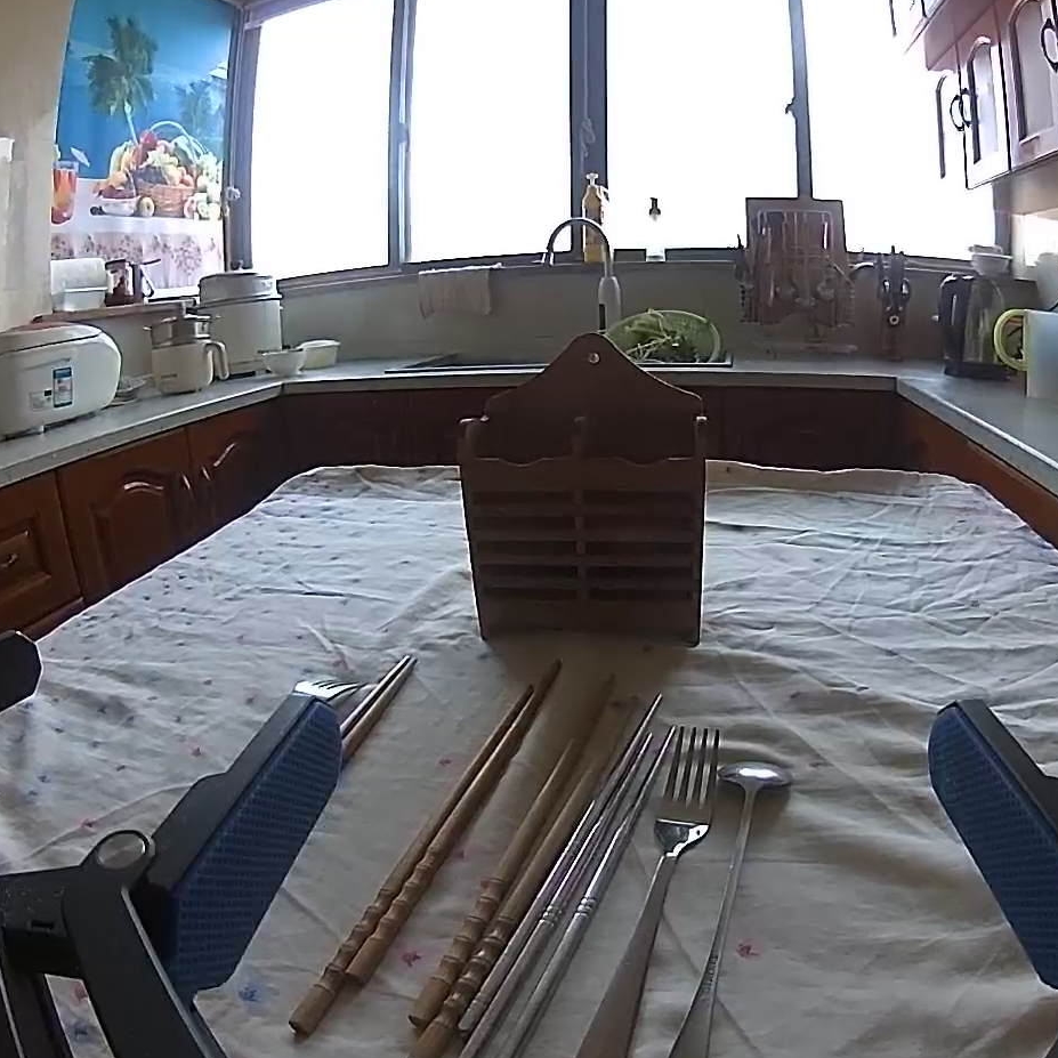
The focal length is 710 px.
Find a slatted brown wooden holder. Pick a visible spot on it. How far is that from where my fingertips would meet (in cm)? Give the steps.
Where the fingertips would meet: at (638, 691), depth: about 12.9 cm
Slatted brown wooden holder: at (584, 531), depth: about 41.7 cm
Forward = object depth - fingertip depth = 41.7 - 12.9 = 28.8 cm
Right of the fingertips: about -2.9 cm
Down from the fingertips: about -1.6 cm
Distance = sqrt(forward^2 + right^2 + down^2) = sqrt(28.8^2 + (-2.9)^2 + (-1.6)^2) = 29.0 cm
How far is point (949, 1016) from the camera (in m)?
0.160
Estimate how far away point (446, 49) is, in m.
1.988
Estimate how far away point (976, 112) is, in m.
1.392
